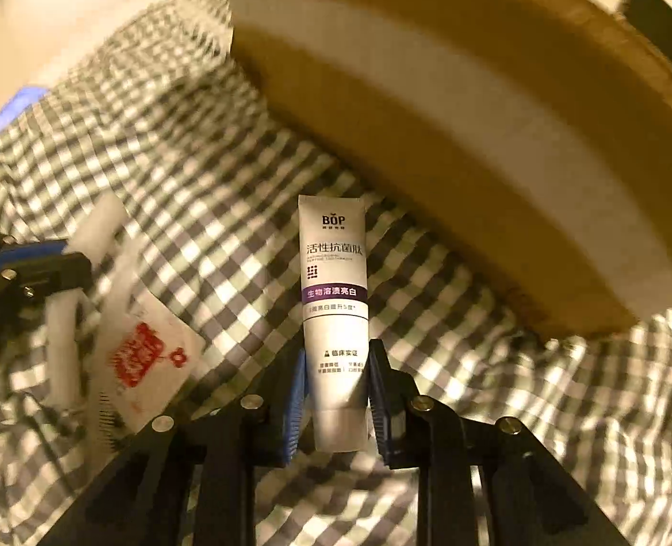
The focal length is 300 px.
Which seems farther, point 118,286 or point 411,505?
point 118,286

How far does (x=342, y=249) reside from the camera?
0.12m

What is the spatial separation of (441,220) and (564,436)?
153mm

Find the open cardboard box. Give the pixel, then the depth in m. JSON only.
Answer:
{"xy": [457, 107], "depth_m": 0.083}

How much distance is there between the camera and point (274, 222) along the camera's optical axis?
6.73 inches

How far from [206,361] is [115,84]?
0.968ft

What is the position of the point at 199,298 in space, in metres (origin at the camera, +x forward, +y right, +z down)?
(0.151, -0.076, 0.014)

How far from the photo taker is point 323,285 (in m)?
0.12

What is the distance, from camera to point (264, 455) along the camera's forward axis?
0.202 ft

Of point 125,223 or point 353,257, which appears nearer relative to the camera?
point 353,257

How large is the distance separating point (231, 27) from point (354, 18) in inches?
12.31

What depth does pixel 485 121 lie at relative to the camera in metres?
0.08

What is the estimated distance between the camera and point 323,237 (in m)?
0.12

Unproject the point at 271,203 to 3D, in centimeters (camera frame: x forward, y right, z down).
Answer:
(17.6, -4.0, -4.2)

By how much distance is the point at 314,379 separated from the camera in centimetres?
11.0

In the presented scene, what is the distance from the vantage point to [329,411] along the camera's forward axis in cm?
10.7

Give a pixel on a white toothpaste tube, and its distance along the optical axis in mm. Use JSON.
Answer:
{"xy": [335, 313], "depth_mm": 112}

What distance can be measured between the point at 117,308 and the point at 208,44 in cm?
31.0

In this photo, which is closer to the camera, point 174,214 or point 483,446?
point 483,446
